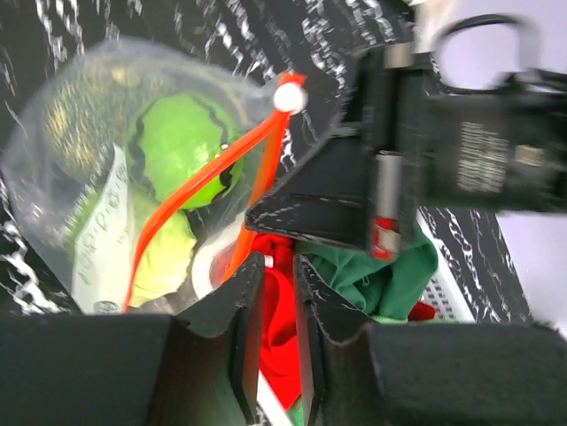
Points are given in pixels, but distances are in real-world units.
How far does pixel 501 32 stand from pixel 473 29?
0.051m

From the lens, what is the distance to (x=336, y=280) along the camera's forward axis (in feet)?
1.077

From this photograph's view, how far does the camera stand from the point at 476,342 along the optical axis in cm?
3.3

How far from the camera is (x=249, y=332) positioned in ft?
0.255

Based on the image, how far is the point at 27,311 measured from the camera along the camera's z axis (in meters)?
0.307

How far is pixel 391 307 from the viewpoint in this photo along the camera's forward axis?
38.9cm

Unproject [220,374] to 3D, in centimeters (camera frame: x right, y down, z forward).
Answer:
(-1.0, 2.4, 5.3)

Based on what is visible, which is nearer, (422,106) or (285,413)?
(422,106)

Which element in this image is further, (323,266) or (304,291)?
(323,266)

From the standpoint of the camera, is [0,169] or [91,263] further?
[0,169]

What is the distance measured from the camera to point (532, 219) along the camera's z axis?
2.111ft

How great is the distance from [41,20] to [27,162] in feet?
0.492

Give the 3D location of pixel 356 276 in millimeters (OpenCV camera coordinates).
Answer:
(71, 60, 342)

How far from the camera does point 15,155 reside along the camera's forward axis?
1.052 ft

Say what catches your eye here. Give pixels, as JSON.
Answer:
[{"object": "bright green toy ball", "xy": [182, 151]}]

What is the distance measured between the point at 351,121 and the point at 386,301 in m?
0.270

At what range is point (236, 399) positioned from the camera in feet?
0.220

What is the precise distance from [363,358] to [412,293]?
0.384 meters
